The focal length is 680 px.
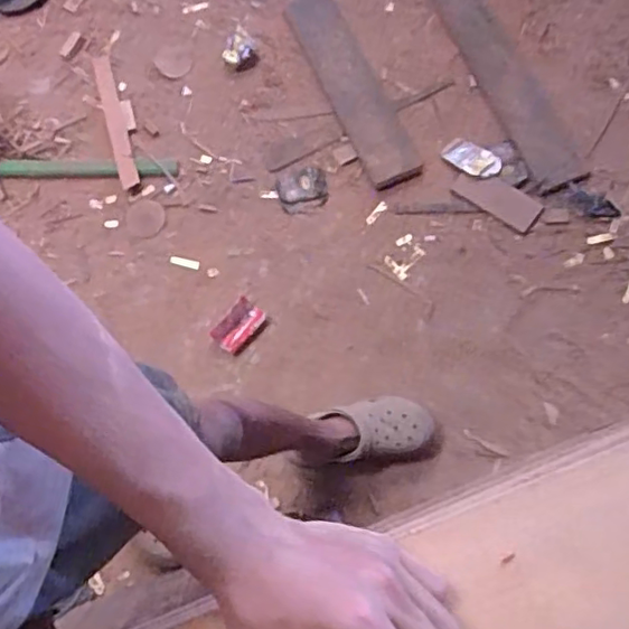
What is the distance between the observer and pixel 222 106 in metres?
1.555

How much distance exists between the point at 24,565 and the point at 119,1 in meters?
1.529

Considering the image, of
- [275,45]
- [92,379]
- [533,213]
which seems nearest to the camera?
[92,379]

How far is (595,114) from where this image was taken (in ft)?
4.985

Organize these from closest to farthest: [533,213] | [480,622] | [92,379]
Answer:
[92,379] → [480,622] → [533,213]

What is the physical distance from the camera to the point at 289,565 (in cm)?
30.6

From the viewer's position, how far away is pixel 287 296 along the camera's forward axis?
4.627 ft

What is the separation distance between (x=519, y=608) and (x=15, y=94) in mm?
1665

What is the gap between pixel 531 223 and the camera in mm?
1426

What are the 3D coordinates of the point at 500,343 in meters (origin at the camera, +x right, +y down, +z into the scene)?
(0.373, 0.058, 1.358)

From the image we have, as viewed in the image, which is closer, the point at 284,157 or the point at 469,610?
the point at 469,610

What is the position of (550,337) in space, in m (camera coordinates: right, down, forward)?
(0.469, 0.046, 1.351)

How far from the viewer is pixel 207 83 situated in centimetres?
157.3

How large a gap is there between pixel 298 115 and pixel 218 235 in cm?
33.8

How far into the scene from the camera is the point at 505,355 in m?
1.347

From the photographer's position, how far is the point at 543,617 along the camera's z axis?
0.340 metres

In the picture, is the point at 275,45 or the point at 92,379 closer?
the point at 92,379

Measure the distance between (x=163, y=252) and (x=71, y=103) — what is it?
45.7cm

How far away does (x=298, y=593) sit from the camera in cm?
29.4

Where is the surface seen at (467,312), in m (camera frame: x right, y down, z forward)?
(0.313, -0.003, 1.389)

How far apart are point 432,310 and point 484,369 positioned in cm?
16.2

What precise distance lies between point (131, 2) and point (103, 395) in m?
1.610
